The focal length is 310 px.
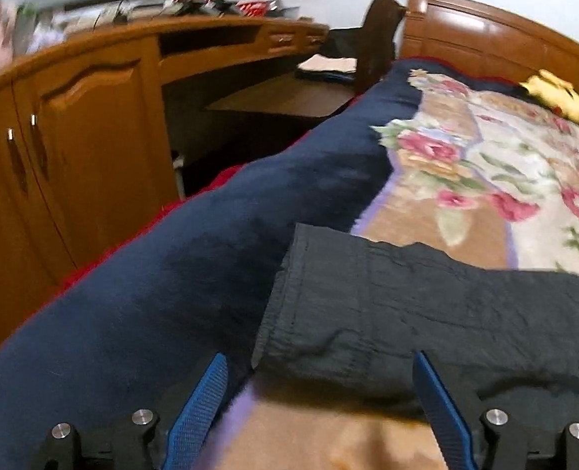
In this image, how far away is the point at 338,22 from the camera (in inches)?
52.47

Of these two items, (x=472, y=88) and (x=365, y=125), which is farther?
(x=472, y=88)

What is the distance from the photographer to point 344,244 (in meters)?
0.185

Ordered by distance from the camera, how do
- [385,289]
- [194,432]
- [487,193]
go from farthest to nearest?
1. [487,193]
2. [385,289]
3. [194,432]

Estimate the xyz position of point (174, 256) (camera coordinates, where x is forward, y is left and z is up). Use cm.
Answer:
(19.3, 7.6, -1.2)

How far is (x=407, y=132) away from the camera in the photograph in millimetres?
468

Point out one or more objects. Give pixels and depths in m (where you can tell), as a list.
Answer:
- desk (52, 142)
- cuff (292, 332): 0.132 m
- navy cover (127, 302): 0.161 m

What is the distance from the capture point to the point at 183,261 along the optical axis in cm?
19.1

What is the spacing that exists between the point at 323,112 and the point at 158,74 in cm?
43.3

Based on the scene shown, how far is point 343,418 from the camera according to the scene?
0.121 metres

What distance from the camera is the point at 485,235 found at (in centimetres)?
23.2

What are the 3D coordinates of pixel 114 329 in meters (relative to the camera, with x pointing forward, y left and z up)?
(0.147, 0.099, -0.048)

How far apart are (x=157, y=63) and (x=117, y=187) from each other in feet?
1.035

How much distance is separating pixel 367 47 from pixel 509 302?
862 millimetres

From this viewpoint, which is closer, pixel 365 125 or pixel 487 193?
pixel 487 193

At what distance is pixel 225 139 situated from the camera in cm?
101.8

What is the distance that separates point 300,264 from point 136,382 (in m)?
0.108

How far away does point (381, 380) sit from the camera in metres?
0.119
